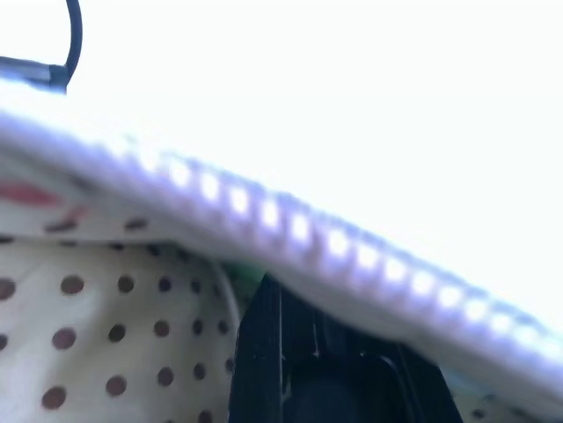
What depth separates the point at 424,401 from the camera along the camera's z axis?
5.7cm

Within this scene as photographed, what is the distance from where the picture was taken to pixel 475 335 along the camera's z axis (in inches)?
2.27

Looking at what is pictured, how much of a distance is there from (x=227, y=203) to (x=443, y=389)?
0.160 ft

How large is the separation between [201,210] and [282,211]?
0.014 meters

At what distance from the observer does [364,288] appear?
61mm

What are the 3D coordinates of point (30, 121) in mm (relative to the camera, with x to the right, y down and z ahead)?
(-40, -14, 56)

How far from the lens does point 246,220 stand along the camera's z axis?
5.8cm

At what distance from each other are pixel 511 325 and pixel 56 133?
7.9cm

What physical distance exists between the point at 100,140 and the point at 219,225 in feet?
0.083

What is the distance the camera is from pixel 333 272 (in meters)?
0.061

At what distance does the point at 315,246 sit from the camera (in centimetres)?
6.0

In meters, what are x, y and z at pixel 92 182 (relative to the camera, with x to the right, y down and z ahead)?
(-0.035, -0.005, 0.065)

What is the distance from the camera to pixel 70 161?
0.059 meters

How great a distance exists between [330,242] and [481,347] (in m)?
0.031

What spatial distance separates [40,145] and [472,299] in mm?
75

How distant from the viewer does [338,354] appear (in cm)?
6.3

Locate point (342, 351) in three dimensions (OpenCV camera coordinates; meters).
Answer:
(0.012, 0.026, 0.063)

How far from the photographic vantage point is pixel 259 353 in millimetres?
60
